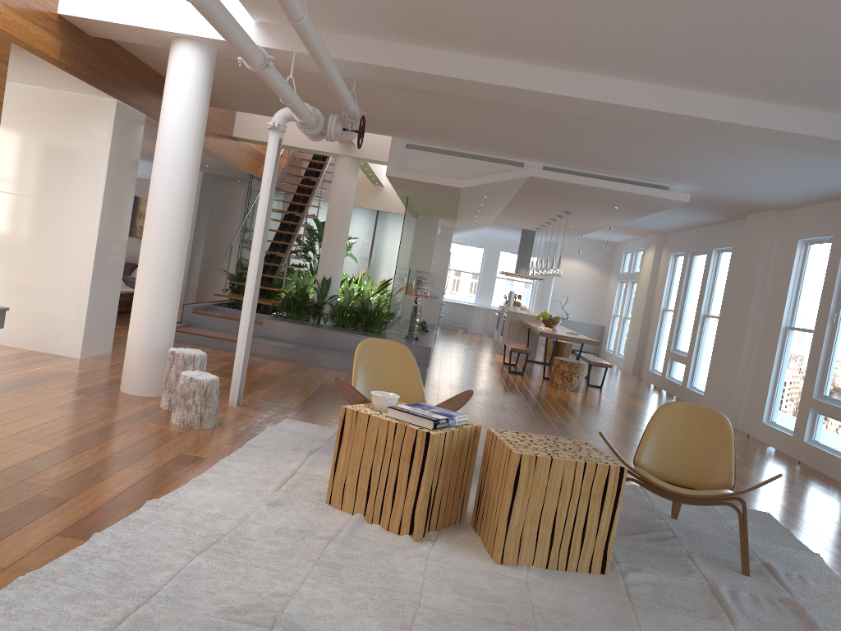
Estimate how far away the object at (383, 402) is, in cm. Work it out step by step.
Edges: (371, 398), (399, 398)
Real span ~ 14.2 cm
Span in pixels = 399 - 371 = 28 px
Focal length ~ 730 px
Depth = focal length * real span / span in pixels = 730 * 14.2 / 28 = 370.2 cm
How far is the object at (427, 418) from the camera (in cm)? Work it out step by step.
Edges: (388, 406), (462, 425)
Real span ~ 37.9 cm
Span in pixels = sqrt((462 - 388)**2 + (425 - 406)**2) = 76 px
Depth = focal length * real span / span in pixels = 730 * 37.9 / 76 = 364.0 cm
